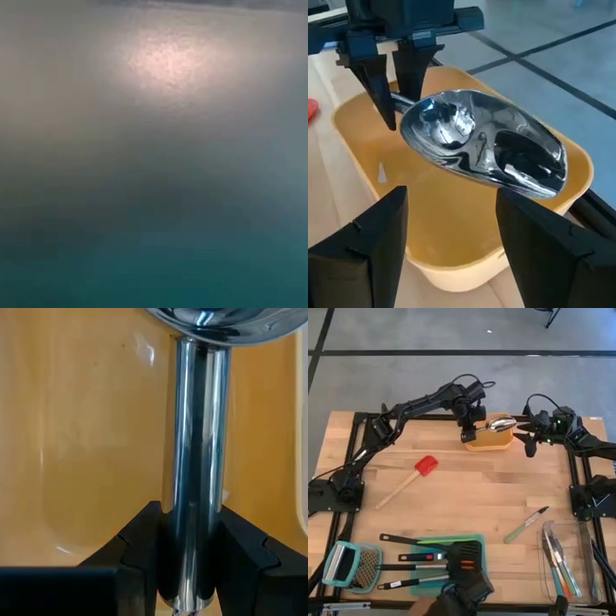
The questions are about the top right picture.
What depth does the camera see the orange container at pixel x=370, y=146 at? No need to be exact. Approximately 1 ft.
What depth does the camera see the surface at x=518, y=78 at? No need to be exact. Approximately 7 ft.
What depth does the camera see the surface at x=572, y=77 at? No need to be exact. Approximately 7 ft.
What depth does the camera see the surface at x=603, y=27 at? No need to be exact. Approximately 8 ft.
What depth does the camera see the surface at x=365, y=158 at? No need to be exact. Approximately 1 ft.
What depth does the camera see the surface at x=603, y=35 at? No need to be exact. Approximately 8 ft.
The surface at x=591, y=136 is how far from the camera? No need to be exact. I'd say 5 ft.
